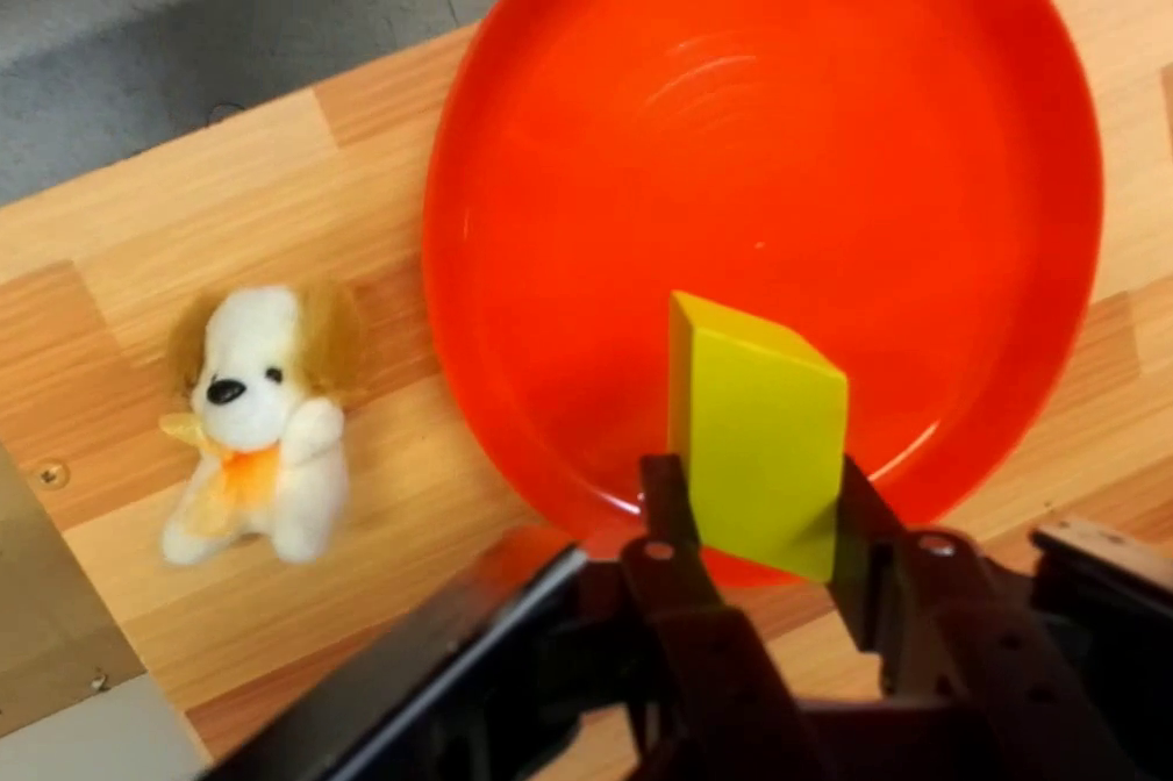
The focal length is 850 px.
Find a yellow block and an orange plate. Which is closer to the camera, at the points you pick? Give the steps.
Yellow block: at (769, 446), depth ≈ 15.6 cm
Orange plate: at (758, 176), depth ≈ 21.9 cm
Depths: 15.6 < 21.9
Answer: yellow block
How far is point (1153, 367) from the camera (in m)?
0.257
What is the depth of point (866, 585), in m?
0.139
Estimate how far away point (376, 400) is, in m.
0.227
